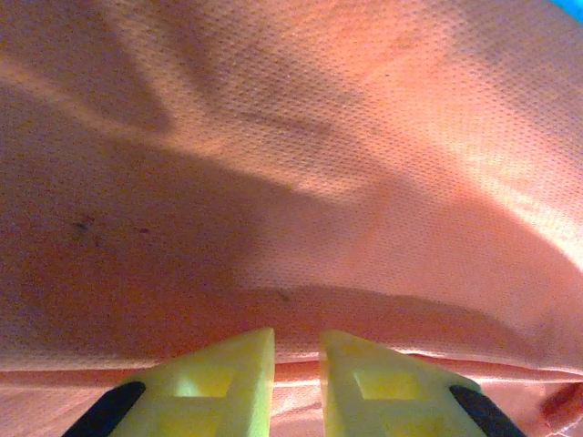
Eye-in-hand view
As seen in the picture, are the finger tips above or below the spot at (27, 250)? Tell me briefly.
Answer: The finger tips appear below the spot at (27, 250) in the picture.
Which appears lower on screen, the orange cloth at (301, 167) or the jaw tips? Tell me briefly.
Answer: The jaw tips are lower in the camera image.
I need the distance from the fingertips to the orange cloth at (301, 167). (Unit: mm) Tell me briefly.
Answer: Around 47 millimetres to the orange cloth.
